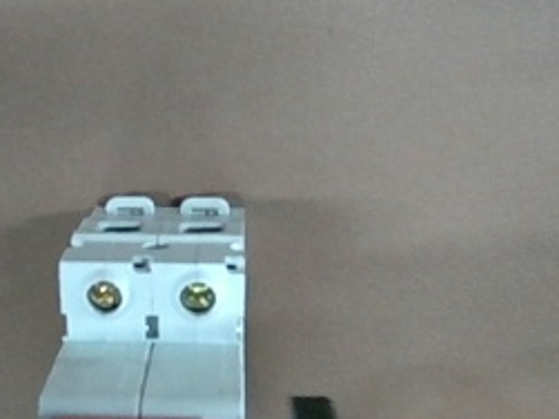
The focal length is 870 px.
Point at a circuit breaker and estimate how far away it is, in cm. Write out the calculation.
Pixel: (141, 400)
Edge pixels: (39, 409), (244, 411)
Span in pixels = sqrt((244 - 39)**2 + (411 - 409)**2) = 205 px
Real span ~ 3.5 cm
Distance from the camera = focal length * real span / span in pixels = 870 * 3.5 / 205 = 14.9 cm
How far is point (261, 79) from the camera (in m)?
0.197
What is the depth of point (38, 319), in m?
0.214
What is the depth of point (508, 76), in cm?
19.4
